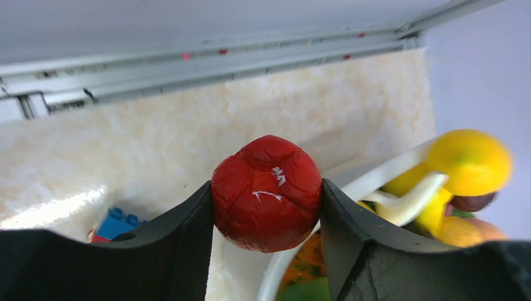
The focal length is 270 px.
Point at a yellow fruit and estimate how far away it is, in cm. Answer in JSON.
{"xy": [469, 156], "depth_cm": 23.0}
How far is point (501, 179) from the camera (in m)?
0.24
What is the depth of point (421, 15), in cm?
51.6
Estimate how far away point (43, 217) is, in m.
0.24
